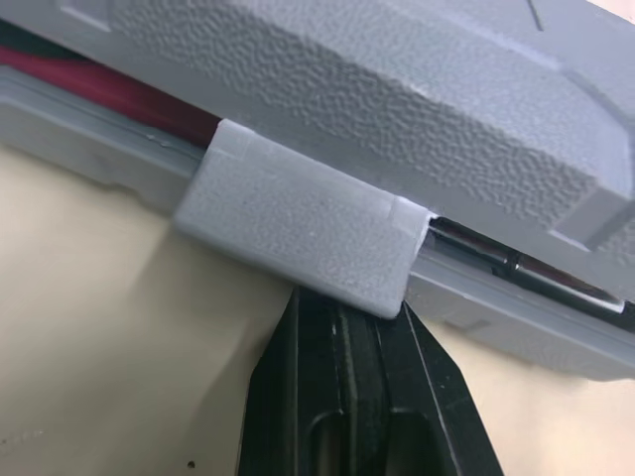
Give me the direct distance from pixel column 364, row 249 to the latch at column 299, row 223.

0.4 inches.

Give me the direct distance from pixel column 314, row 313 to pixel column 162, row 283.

1.8 inches.

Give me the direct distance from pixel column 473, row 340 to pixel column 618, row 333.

1.3 inches.

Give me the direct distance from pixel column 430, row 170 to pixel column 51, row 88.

2.7 inches.

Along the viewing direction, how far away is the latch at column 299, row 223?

2.4 inches.

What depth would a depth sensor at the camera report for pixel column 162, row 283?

3.6 inches.

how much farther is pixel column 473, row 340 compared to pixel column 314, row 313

1.6 inches.

